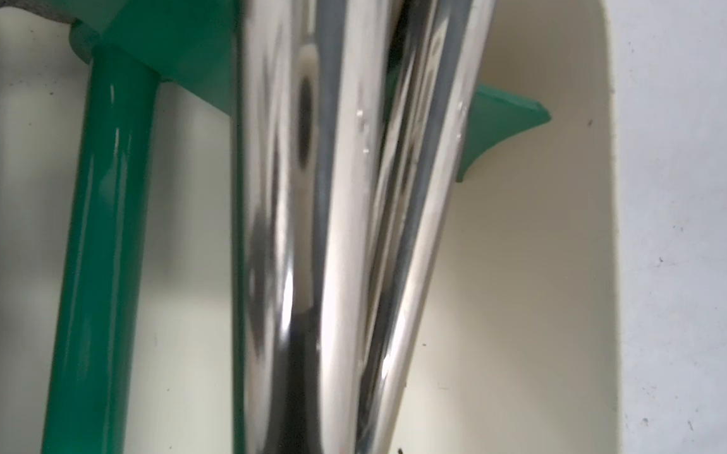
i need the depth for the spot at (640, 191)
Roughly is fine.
24 centimeters
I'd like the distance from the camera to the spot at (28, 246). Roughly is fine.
13 centimeters
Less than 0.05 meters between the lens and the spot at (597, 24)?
no
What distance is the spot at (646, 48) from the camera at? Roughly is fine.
24 centimeters
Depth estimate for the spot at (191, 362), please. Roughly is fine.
15 centimeters
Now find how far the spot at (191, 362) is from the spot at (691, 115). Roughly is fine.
27 centimeters
